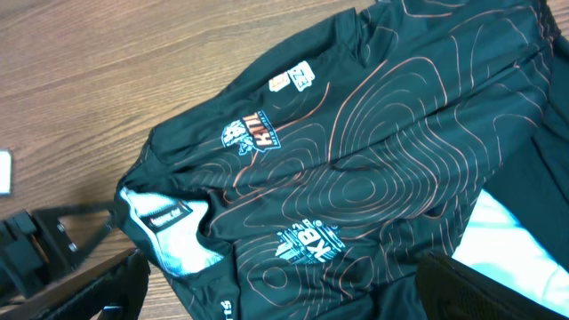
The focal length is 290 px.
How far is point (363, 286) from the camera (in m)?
0.283
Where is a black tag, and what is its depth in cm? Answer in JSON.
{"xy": [158, 221], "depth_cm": 33.2}
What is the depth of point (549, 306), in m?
0.252
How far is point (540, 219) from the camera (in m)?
0.256
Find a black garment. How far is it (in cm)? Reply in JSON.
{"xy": [339, 156], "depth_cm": 31.9}
